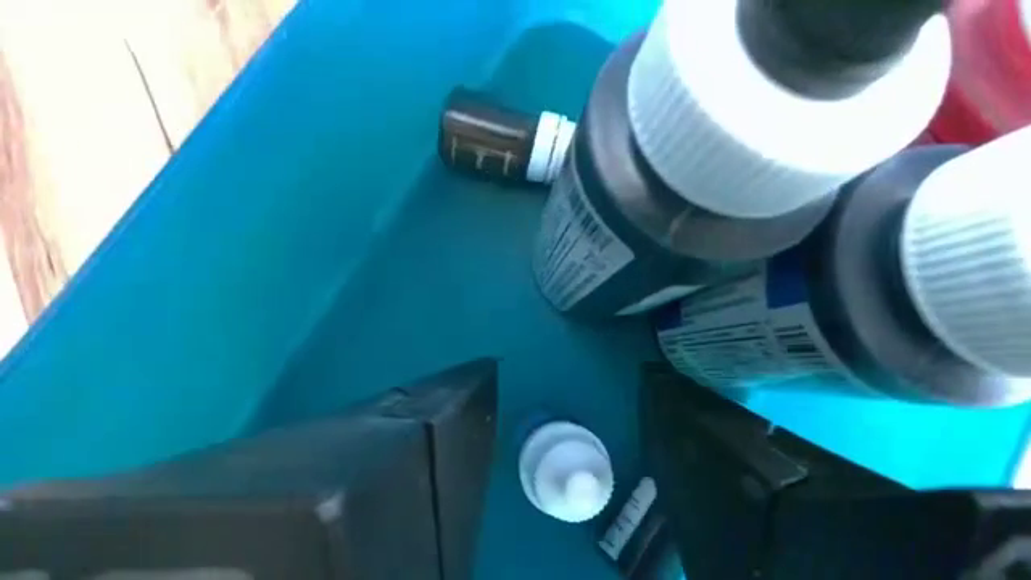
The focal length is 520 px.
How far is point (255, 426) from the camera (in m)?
0.13
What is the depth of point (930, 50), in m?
0.05
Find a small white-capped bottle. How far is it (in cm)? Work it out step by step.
Position in the image: (564, 471)
Edges: (567, 421), (567, 521)
Size in pixels = 521 - 421 = 100 px
Actual size ≈ 1.9 cm
Distance from the camera = focal length × actual size / size in pixels = 520 × 1.9 / 100 = 9.9 cm
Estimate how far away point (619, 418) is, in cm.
13.3
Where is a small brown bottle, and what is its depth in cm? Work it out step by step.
Position in the image: (500, 142)
Edges: (492, 178), (511, 109)
Size in pixels = √((511 - 492)² + (178 - 109)²) = 72 px
Actual size ≈ 1.8 cm
Distance from the camera = focal length × actual size / size in pixels = 520 × 1.8 / 72 = 13.0 cm
